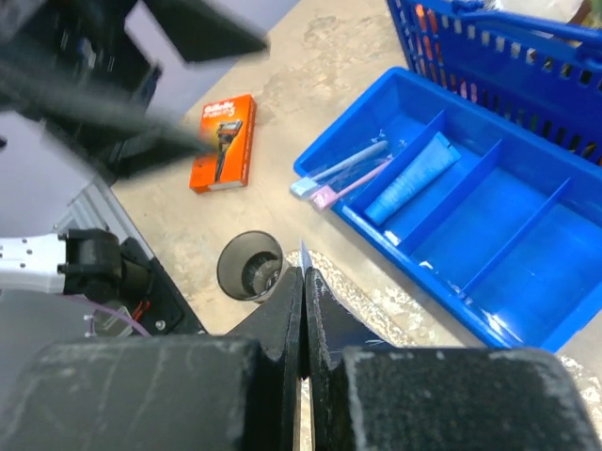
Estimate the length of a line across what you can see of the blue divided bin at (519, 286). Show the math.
Physical span ≈ 19.9 cm
Edges: (411, 276), (534, 135)
Apparent span = √((534 - 411)² + (276 - 135)²) = 187 px
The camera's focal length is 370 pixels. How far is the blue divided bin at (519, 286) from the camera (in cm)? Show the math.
Distance from the camera = focal length · physical span / apparent span = 370 · 19.9 / 187 = 39.4 cm
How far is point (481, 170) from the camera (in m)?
0.443
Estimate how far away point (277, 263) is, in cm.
48.9
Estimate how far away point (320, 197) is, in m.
0.420
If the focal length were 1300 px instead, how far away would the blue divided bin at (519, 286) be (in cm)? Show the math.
Distance from the camera = focal length · physical span / apparent span = 1300 · 19.9 / 187 = 138.3 cm
